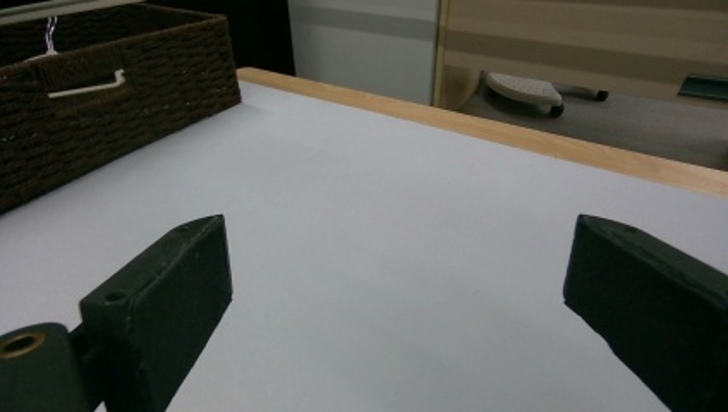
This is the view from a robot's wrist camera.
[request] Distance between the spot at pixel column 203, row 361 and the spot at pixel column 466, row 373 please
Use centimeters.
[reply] 16.5 centimeters.
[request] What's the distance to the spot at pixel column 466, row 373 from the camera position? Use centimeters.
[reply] 22.6 centimeters.
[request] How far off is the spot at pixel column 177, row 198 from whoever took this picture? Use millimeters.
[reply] 377 millimeters.
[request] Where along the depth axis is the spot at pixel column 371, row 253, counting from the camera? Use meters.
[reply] 0.308 meters.
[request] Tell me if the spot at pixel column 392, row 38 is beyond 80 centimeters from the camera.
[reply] Yes.
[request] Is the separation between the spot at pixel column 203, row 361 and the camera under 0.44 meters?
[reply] Yes.
